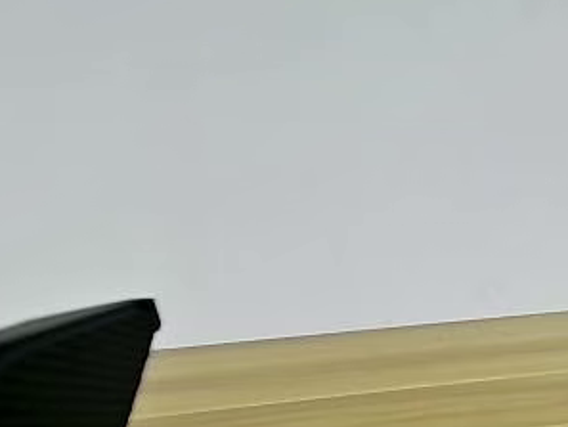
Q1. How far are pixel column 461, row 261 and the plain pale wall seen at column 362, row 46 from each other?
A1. 280 millimetres

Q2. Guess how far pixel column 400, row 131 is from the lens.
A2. Depth: 688 millimetres.

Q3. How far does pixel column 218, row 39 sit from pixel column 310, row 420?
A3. It's about 425 millimetres.

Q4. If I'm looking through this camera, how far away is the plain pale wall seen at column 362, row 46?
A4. 685 millimetres, roughly.

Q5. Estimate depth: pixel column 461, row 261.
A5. I'd say 700 millimetres.

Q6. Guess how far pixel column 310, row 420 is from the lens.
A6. About 510 millimetres.

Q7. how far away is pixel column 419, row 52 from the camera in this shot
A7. The depth is 679 millimetres.

